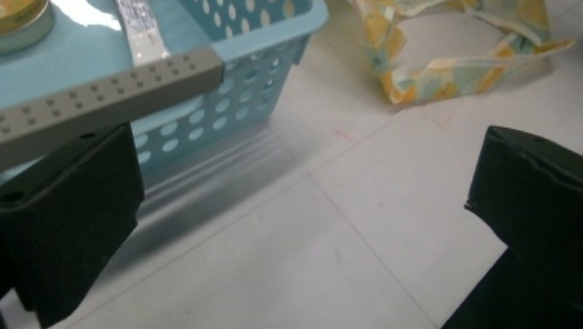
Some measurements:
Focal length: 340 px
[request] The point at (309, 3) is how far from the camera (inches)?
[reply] 6.2
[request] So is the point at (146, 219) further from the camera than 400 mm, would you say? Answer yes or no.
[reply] No.
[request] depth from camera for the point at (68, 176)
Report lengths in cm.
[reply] 6.1
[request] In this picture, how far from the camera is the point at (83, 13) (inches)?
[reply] 8.9
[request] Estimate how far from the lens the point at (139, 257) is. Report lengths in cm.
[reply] 16.0
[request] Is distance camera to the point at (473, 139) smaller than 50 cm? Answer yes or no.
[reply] Yes.
